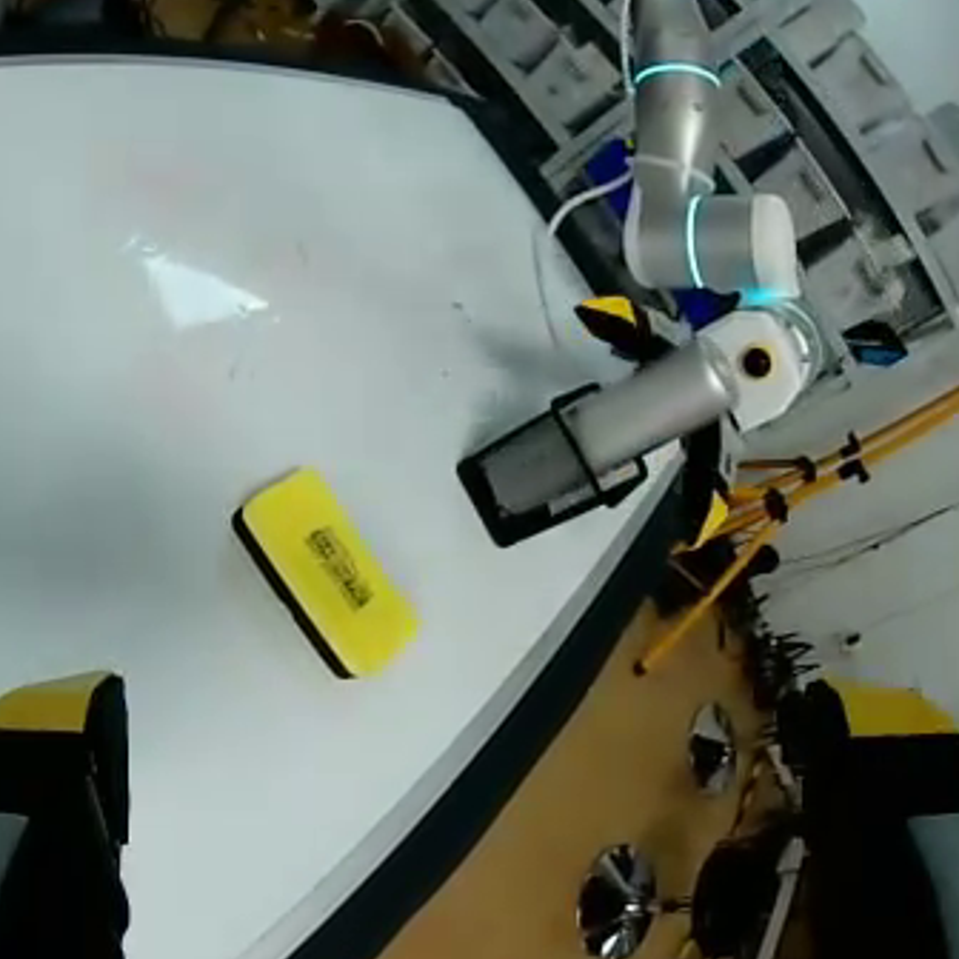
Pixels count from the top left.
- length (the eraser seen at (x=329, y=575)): 4.4 in
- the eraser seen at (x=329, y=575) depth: 11.7 in
